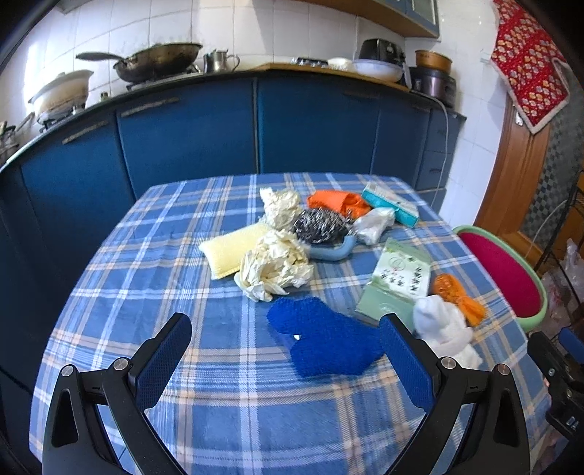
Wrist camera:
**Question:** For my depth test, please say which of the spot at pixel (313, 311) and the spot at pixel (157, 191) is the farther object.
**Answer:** spot at pixel (157, 191)

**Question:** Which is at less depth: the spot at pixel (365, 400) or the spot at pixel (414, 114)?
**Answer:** spot at pixel (365, 400)

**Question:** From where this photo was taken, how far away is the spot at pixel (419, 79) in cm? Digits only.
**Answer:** 78.6

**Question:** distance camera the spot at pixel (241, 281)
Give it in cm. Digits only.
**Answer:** 19.3

